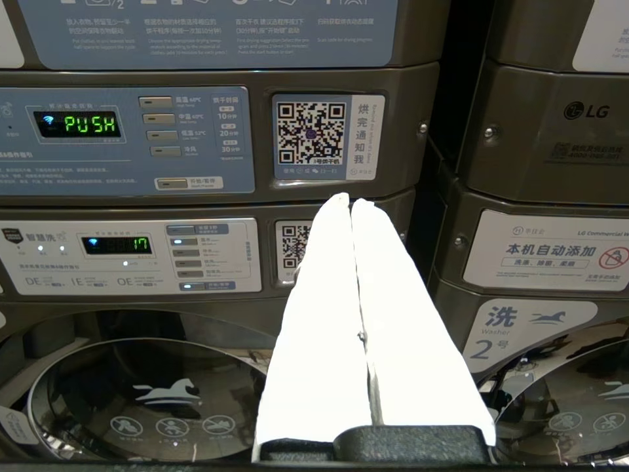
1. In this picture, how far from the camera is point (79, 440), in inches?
Roughly 27.8 inches.
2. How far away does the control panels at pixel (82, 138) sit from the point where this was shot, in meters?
I'd estimate 0.378 meters.
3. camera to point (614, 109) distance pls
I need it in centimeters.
The depth is 38.2 centimeters.
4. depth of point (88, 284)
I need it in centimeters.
Around 48.3 centimeters.
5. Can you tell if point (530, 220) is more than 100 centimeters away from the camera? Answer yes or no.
No
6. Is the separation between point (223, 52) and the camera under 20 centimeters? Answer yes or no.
No
